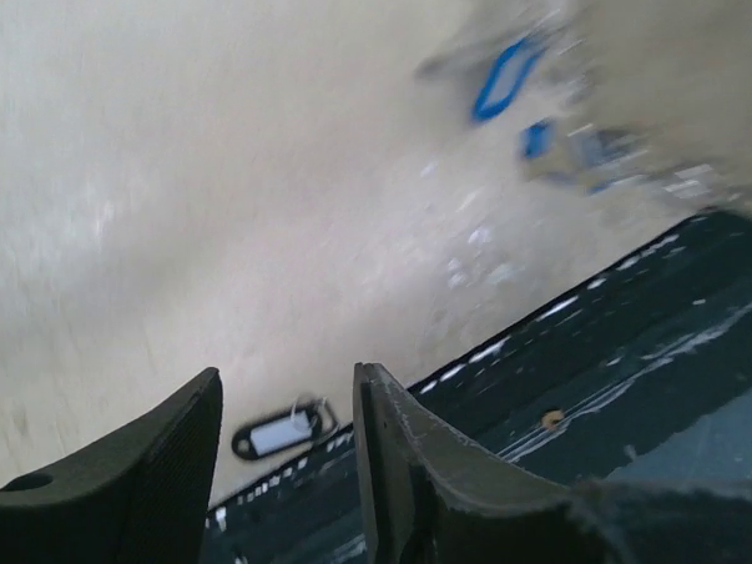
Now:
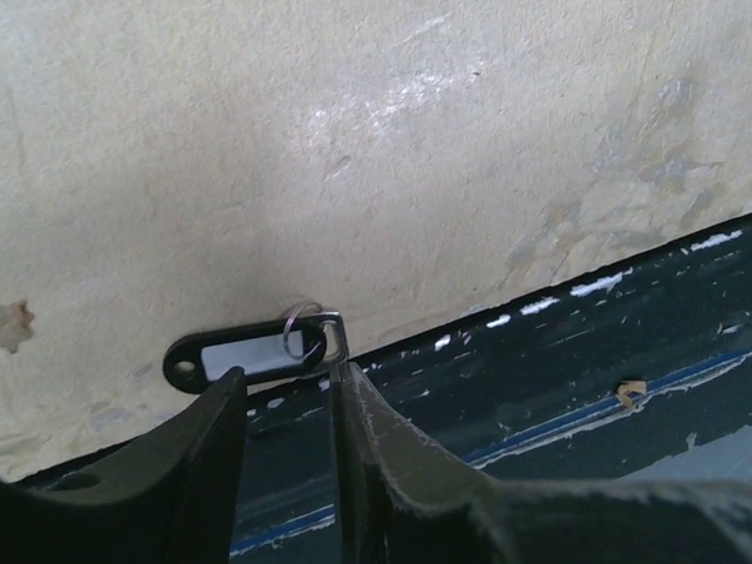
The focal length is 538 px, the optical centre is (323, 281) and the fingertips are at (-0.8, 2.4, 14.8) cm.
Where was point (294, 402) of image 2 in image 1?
[314, 459]
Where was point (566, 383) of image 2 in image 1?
[502, 422]
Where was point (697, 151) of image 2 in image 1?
[515, 260]
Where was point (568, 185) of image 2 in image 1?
[437, 300]
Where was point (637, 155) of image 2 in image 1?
[474, 273]
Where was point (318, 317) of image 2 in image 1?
[312, 402]
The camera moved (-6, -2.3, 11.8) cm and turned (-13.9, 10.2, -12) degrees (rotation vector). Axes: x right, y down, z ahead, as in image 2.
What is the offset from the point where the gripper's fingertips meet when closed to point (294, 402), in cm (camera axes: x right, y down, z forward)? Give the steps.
Match in image 1: (314, 459)
Lens distortion: small
Without the rotation = (314, 459) rotated by (13.9, -10.2, 12) degrees = (197, 310)
Disparity in x = 197 - 294 = -97 px
Pixels from centre = 197 - 323 = -126 px
Depth = (focal length · move right - pixels from centre · move ahead) / disparity = (538 · (-6) - (-126) · 11.8) / (-97) = (-3228 - (-1486.8)) / (-97) = -1741.2 / (-97) = 18.0 cm
Right of the camera = (x - centre x) · depth / focal length = (294 - 323) · 18.0 / 538 = -1.0 cm
Down from the camera = (y - centre y) · depth / focal length = (402 - 281) · 18.0 / 538 = 4.0 cm
Offset = (right, down, depth) - fingertips = (-1.0, 4.0, 18.0) - (-0.8, 2.4, 14.8) = (-0.2, 1.6, 3.2) cm
Would the fingertips close on that exact spot? no
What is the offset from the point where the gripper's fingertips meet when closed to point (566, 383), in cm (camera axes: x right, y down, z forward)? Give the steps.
Match in image 1: (502, 422)
Lens distortion: small
Without the rotation = (502, 422) rotated by (13.9, -10.2, 12) degrees = (379, 308)
Disparity in x = 379 - 566 = -187 px
Pixels from centre = 379 - 323 = 56 px
Depth = (focal length · move right - pixels from centre · move ahead) / disparity = (538 · (-6) - 56 · 11.8) / (-187) = (-3228 - 660.8) / (-187) = -3888.8 / (-187) = 20.8 cm
Right of the camera = (x - centre x) · depth / focal length = (566 - 323) · 20.8 / 538 = 9.4 cm
Down from the camera = (y - centre y) · depth / focal length = (383 - 281) · 20.8 / 538 = 3.9 cm
Offset = (right, down, depth) - fingertips = (9.4, 3.9, 20.8) - (-0.8, 2.4, 14.8) = (10.2, 1.5, 6.0) cm
Would the fingertips close on that exact spot? no
